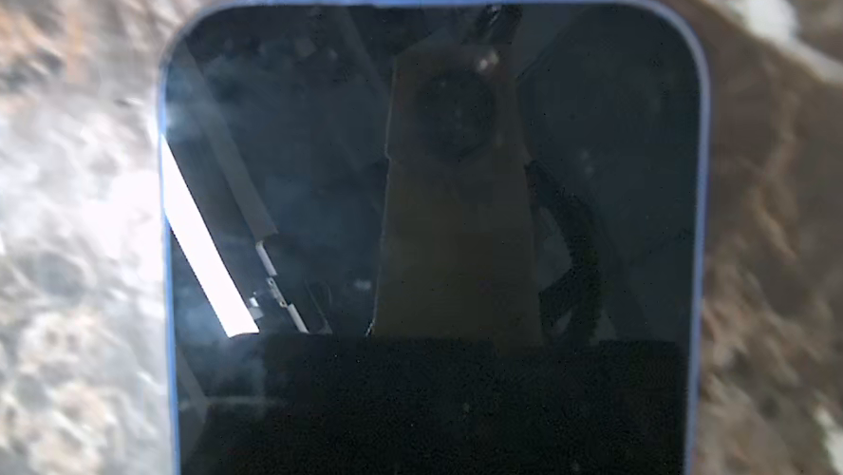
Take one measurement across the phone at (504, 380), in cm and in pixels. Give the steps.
Actual span ≈ 7.6 cm
Edges: (173, 380), (694, 380)
Apparent span = 694 - 173 = 521 px
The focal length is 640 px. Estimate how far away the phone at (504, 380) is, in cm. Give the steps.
Depth = focal length * actual span / apparent span = 640 * 7.6 / 521 = 9.3 cm
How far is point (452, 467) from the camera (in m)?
0.09
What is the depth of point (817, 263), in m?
0.09
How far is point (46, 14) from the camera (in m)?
0.09
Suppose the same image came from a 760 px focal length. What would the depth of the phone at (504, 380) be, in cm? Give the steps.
Depth = focal length * actual span / apparent span = 760 * 7.6 / 521 = 11.1 cm
